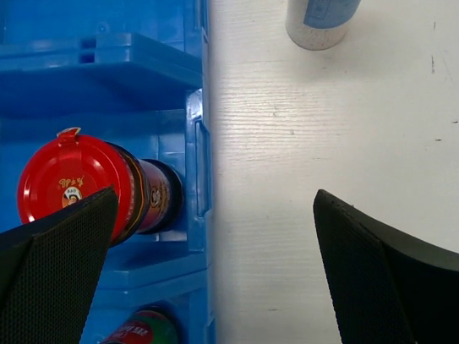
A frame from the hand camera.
What's the remaining forward stroke to the blue bin at <88, 40>?
11.7 cm
gripper to the blue bin at <88, 40>: go left or go right?
left
